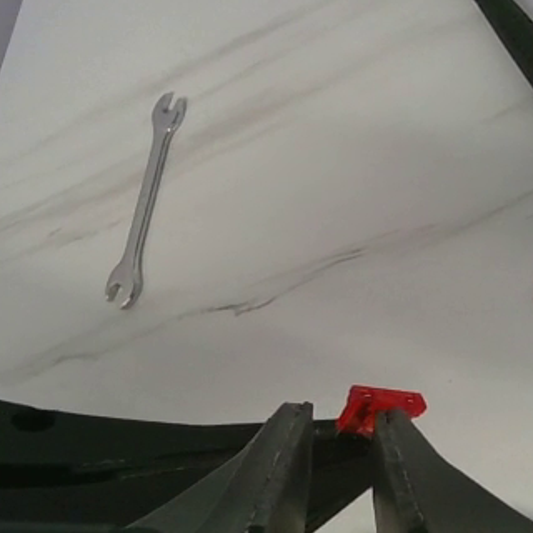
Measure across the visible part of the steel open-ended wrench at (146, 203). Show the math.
Real size: about 15.5 cm
Edges: (119, 305), (175, 98)
Apparent size = sqrt((175 - 119)^2 + (305 - 98)^2) = 214 px
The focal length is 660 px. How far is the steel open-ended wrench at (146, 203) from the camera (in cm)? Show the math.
Depth = focal length * real size / apparent size = 660 * 15.5 / 214 = 47.8 cm
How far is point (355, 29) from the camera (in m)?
0.393
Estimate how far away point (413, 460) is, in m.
0.105
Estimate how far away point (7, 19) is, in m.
0.648
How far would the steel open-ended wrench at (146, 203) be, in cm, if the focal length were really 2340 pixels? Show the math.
Depth = focal length * real size / apparent size = 2340 * 15.5 / 214 = 169.5 cm
